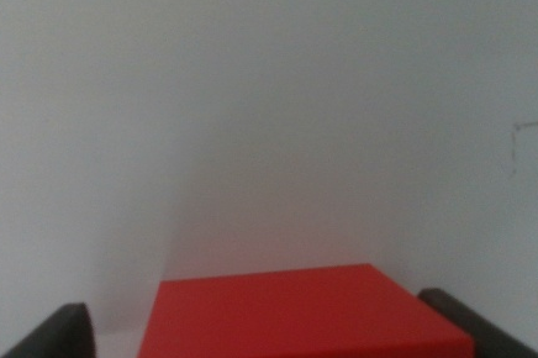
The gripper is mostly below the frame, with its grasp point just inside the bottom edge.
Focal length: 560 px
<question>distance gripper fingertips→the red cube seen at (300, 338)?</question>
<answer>Distance is 0.9 inches.</answer>
